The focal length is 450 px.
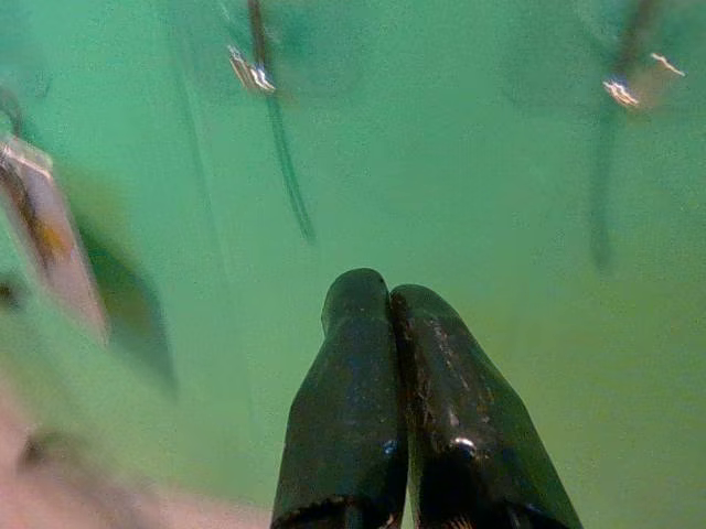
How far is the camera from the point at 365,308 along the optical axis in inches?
3.02

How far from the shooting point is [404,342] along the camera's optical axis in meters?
0.072

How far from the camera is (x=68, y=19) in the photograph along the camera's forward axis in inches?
4.95

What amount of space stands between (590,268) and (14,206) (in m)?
0.195

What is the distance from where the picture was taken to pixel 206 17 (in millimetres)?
116

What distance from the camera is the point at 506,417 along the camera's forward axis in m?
0.060

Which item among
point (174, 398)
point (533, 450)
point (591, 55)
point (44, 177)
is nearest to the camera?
point (533, 450)

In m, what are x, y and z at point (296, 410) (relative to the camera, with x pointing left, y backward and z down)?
(0.008, -0.063, 0.021)

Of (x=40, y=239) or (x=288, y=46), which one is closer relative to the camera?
(x=288, y=46)

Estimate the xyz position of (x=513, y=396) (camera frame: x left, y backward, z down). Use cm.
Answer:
(-2.3, -6.5, 2.0)

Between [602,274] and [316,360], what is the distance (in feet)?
0.324

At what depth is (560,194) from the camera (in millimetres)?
119

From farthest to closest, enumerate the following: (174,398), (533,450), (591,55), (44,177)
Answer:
1. (174,398)
2. (44,177)
3. (591,55)
4. (533,450)

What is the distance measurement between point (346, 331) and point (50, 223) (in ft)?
0.442

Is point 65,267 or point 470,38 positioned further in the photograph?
point 65,267

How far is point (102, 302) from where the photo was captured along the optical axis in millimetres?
192

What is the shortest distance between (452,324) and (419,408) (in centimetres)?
1.6

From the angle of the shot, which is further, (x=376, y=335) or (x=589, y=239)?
(x=589, y=239)

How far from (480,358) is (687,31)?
8.5cm

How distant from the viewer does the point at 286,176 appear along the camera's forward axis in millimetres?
136

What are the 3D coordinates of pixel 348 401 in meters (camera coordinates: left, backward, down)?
(0.001, -0.059, 0.019)

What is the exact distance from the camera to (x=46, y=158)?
14.9cm
